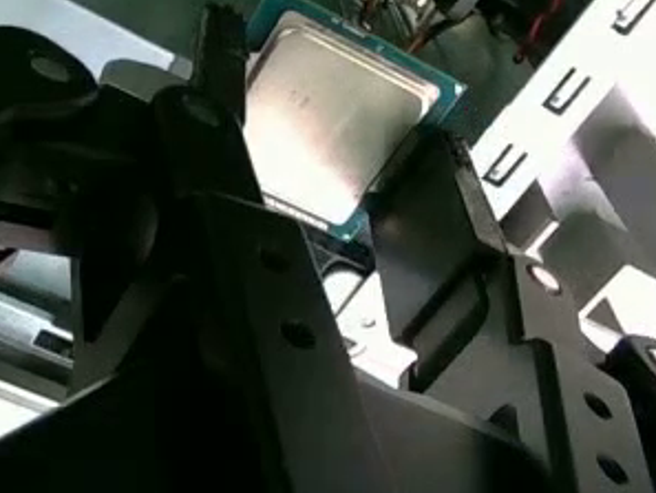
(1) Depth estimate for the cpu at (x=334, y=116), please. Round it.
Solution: About 15 cm.
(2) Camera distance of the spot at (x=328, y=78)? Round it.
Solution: About 14 cm.
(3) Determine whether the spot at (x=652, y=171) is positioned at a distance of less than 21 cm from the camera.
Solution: No.
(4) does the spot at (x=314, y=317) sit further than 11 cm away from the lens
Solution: No.
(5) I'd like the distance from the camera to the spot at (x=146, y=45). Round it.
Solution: About 20 cm.
